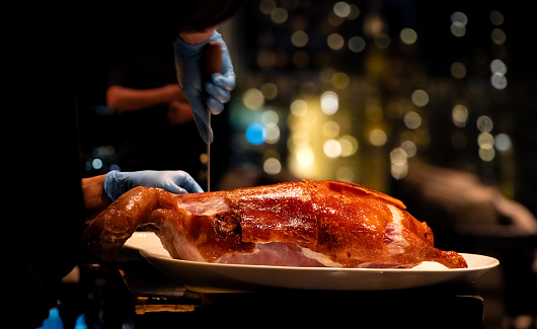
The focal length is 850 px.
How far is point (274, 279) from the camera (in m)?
1.00
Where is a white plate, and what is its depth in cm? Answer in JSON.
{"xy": [305, 275], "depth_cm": 99.5}
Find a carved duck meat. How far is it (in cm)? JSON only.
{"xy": [273, 226], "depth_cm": 112.7}
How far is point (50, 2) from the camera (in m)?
0.96
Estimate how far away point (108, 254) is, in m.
1.07
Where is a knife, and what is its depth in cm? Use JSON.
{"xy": [206, 76], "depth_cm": 135.4}
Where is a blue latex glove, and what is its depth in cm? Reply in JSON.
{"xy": [196, 82], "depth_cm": 135.9}
